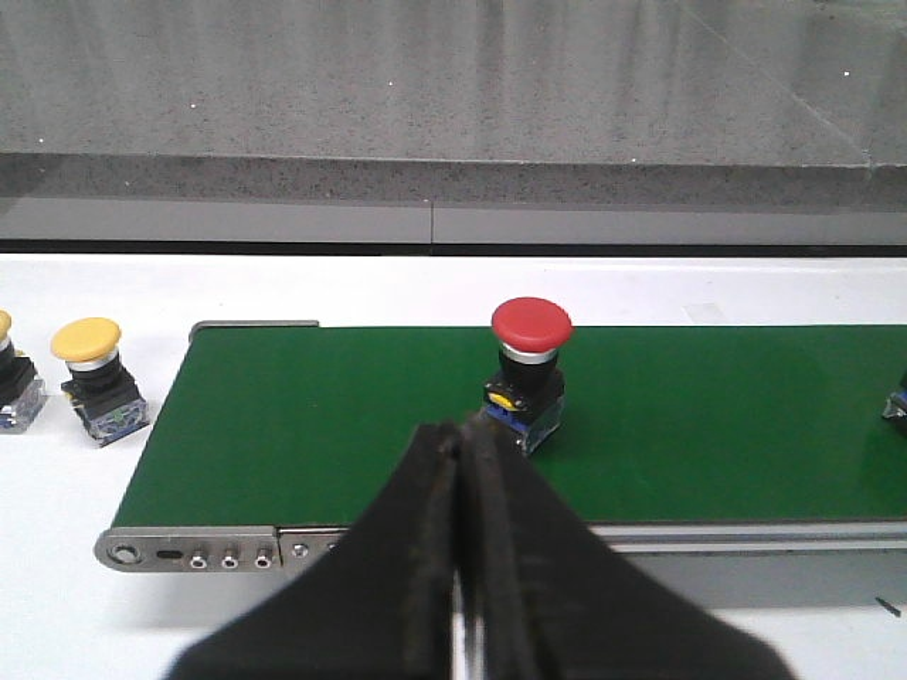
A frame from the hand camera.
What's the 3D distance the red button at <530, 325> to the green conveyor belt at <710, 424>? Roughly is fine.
Roughly 13cm.
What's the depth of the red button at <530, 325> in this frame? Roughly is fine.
Roughly 32cm.
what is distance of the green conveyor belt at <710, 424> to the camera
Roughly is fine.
Roughly 38cm.
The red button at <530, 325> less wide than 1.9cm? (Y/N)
N.
